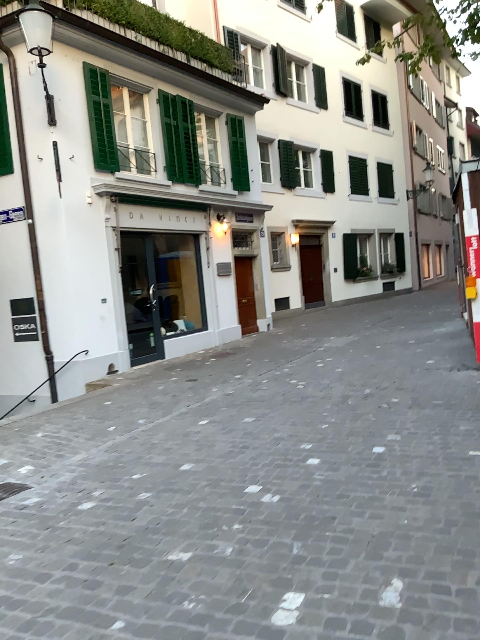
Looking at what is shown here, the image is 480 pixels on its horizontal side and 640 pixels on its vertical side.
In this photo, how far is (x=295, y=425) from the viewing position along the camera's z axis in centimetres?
489

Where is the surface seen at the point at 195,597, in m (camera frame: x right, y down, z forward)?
(-0.19, 1.25, 2.34)

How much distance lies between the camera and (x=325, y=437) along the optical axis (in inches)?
174

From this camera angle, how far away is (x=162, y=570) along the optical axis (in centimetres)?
260

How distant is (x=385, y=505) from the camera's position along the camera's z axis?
3.06 metres

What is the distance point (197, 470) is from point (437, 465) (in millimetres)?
1734

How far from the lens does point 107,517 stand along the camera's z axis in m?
3.35

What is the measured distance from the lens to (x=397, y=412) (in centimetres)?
482

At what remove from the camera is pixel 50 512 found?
3.55 metres

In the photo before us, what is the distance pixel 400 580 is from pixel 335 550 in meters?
0.38

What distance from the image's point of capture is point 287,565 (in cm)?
252

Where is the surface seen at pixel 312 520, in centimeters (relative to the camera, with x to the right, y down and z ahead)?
(41, 115, 297)

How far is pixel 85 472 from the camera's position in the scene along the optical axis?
14.3ft

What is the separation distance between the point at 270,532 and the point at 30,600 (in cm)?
122

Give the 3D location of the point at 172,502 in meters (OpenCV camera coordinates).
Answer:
(-0.43, 1.24, 3.48)
